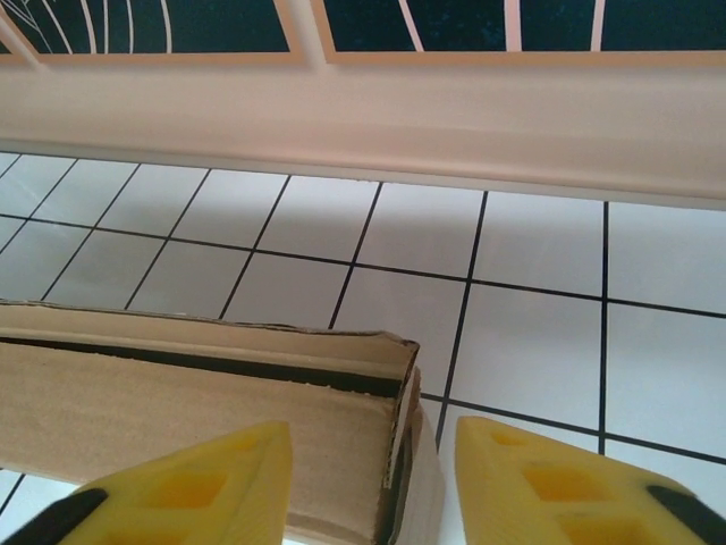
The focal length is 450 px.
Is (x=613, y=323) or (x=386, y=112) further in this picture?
(x=386, y=112)

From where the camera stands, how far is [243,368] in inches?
6.72

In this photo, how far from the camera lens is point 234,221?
0.447 meters

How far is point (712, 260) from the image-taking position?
33.2cm

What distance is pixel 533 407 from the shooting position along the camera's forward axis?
0.983ft

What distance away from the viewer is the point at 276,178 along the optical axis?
0.470 meters

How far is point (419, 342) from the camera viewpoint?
1.115ft

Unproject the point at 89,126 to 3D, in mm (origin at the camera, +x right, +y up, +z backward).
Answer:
(-344, 189, -557)

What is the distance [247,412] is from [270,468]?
0.089m

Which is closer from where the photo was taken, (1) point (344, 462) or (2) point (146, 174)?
(1) point (344, 462)

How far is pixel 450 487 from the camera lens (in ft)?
0.929

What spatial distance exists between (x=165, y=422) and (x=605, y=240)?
1.118 ft

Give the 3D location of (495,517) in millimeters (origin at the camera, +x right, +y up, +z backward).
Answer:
(20, -36, -67)

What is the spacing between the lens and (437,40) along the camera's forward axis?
0.342 m

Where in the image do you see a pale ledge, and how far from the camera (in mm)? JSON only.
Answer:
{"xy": [454, 125], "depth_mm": 399}

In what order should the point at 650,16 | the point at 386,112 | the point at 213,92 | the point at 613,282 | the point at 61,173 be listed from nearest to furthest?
the point at 650,16 < the point at 613,282 < the point at 386,112 < the point at 213,92 < the point at 61,173

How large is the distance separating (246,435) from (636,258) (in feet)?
1.161

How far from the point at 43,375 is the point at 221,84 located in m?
0.345
